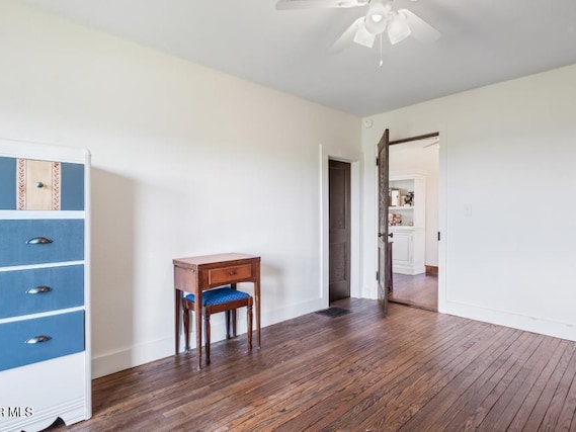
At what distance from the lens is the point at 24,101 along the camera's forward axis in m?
2.27

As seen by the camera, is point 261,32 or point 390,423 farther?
point 261,32

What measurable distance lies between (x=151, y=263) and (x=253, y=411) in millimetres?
1428

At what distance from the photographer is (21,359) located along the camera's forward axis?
1820 mm

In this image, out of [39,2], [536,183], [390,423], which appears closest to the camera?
[390,423]

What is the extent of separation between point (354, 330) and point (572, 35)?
3.09m

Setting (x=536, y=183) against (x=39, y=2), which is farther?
(x=536, y=183)

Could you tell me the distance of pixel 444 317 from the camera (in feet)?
12.3

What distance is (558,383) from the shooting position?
2.28 m

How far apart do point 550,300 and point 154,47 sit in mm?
4240

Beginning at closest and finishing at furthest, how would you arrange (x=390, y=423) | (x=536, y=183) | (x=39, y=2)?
(x=390, y=423) < (x=39, y=2) < (x=536, y=183)

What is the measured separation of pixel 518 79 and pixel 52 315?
436cm

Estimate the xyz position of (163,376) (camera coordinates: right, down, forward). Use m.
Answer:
(-0.91, 1.18, 2.52)

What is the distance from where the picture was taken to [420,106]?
413cm

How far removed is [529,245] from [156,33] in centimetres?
385

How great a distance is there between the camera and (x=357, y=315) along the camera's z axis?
3.92 m

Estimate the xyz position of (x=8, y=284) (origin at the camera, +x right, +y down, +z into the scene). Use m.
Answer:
(-1.43, 0.35, 1.79)

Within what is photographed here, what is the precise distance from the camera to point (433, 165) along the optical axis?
22.5 ft

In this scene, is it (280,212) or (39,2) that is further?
(280,212)

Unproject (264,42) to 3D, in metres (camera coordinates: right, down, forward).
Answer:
(-0.18, -1.37, 2.69)

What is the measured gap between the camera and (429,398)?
2137mm

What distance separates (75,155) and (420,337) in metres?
3.14

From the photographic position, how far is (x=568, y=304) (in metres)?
3.05
